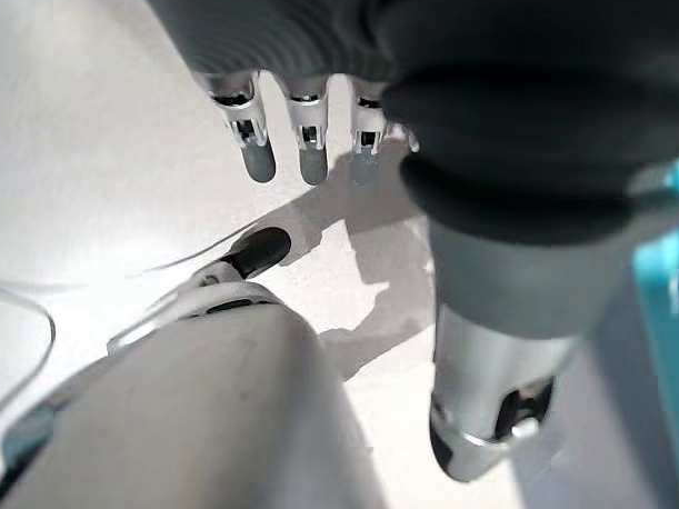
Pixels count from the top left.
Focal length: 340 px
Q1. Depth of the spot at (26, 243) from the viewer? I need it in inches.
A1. Depth: 22.6 inches.

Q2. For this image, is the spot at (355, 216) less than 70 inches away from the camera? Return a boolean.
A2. true

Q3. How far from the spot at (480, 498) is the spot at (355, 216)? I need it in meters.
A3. The distance is about 0.767 meters.

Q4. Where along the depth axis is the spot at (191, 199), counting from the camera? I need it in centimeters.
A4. The camera is 65.5 centimeters from the spot at (191, 199).

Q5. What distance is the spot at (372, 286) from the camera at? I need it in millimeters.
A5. 751 millimeters.

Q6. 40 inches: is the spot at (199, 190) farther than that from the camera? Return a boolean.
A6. false

